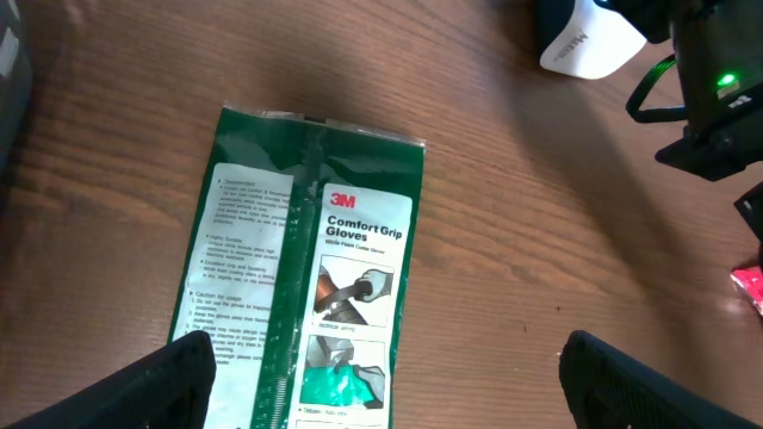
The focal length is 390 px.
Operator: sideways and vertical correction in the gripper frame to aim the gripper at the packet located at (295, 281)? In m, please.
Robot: Left: 0.053 m / down: 0.065 m.
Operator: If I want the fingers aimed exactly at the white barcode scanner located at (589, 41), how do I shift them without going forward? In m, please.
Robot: Right: 0.178 m / up: 0.061 m.
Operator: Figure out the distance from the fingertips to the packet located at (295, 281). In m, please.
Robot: About 0.146 m.
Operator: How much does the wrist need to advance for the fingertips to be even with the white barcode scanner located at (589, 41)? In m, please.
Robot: About 0.295 m.
